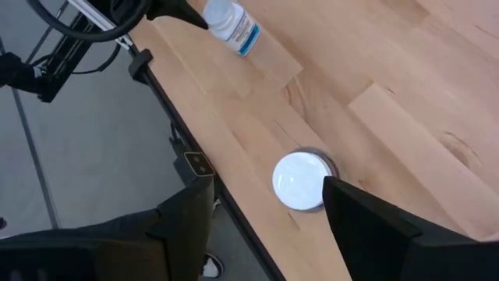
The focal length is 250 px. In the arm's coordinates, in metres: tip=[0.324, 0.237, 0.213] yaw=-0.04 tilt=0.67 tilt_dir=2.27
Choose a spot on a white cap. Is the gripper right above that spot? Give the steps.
White cap: at (302, 168)
Where the gripper would land: (342, 176)
Offset right in the picture ≈ -0.018 m
Offset up in the picture ≈ 0.007 m
Picture right, in the arm's axes = (cos(yaw), sin(yaw)) = (cos(-0.04), sin(-0.04)) = (0.999, -0.040)
Picture up, in the arm's axes = (-sin(yaw), cos(yaw)) = (0.040, 0.999)
Move = offset right × picture right + offset up × picture up = -0.018 × (0.999, -0.040) + 0.007 × (0.040, 0.999) = (-0.018, 0.008) m
Goal = tip + move = (0.324, 0.237) + (-0.018, 0.008) = (0.306, 0.245) m
Length of the move = √((-0.018)² + 0.008²) = 0.01970 m
Lined up (within 0.02 m)? 0.01970 < 0.02, so yes
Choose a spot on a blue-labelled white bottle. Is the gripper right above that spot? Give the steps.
Blue-labelled white bottle: at (235, 28)
Where the gripper would land: (342, 176)
Offset right in the picture ≈ -0.120 m
Offset up in the picture ≈ 0.193 m
Picture right, in the arm's axes = (cos(yaw), sin(yaw)) = (cos(-0.04), sin(-0.04)) = (0.999, -0.040)
Picture up, in the arm's axes = (-sin(yaw), cos(yaw)) = (0.040, 0.999)
Move = offset right × picture right + offset up × picture up = -0.120 × (0.999, -0.040) + 0.193 × (0.040, 0.999) = (-0.112, 0.198) m
Goal = tip + move = (0.324, 0.237) + (-0.112, 0.198) = (0.212, 0.435) m
Length of the move = √((-0.112)² + 0.198²) = 0.227 m
Lined up (within 0.02 m)? 0.227 ≥ 0.02, so no
